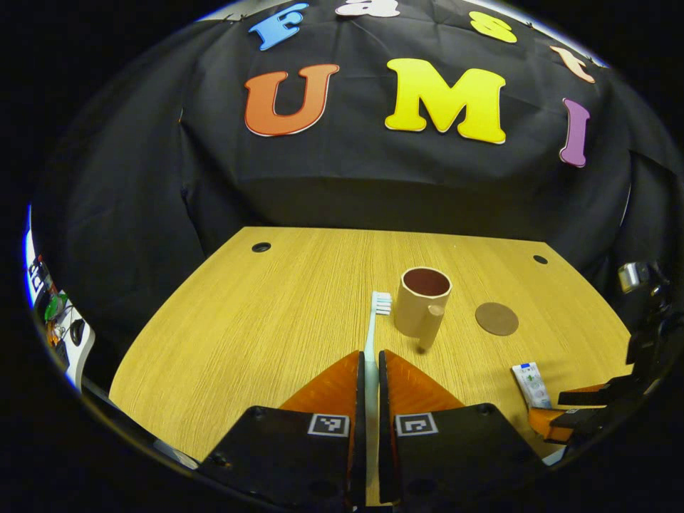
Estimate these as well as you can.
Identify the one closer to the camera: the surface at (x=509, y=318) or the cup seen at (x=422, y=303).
cup seen at (x=422, y=303)
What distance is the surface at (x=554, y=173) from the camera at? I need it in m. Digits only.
0.421
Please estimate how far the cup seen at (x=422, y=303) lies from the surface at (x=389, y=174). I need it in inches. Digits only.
17.0
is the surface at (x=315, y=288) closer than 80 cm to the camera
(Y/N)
Y
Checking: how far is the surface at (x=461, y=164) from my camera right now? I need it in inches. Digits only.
20.2
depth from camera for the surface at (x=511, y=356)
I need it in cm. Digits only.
25.4
